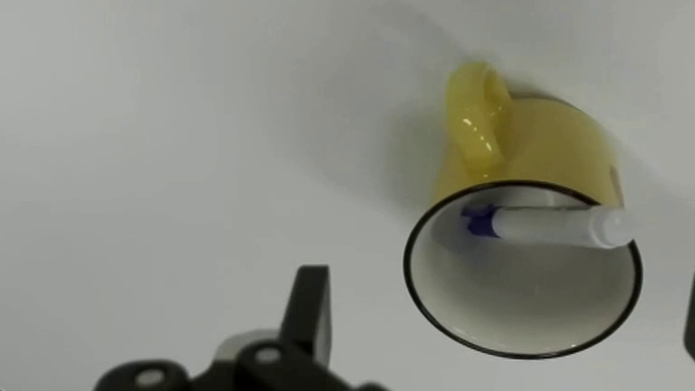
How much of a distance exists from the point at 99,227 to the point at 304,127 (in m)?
0.173

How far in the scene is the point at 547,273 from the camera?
31.0 centimetres

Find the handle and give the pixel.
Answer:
(475, 119)

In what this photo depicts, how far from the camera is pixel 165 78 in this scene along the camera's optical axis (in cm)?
36.3

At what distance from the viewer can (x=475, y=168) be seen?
10.25 inches

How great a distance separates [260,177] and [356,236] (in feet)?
0.216

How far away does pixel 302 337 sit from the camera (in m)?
0.125

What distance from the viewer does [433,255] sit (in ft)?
1.001

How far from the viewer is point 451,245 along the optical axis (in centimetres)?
32.4

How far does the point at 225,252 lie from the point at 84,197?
0.313 feet

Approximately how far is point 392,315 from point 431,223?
0.156 m

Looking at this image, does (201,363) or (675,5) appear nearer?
(675,5)

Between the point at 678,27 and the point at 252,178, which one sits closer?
the point at 678,27

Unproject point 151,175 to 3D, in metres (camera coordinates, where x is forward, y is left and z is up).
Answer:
(0.406, 0.117, 0.012)

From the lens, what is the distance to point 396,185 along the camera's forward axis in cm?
36.5

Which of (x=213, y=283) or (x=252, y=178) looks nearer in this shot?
(x=252, y=178)

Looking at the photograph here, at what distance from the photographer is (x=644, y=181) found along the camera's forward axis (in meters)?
0.325

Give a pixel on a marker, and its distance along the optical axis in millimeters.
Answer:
[548,227], 257 millimeters

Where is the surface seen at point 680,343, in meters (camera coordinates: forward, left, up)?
(0.379, -0.196, -0.087)
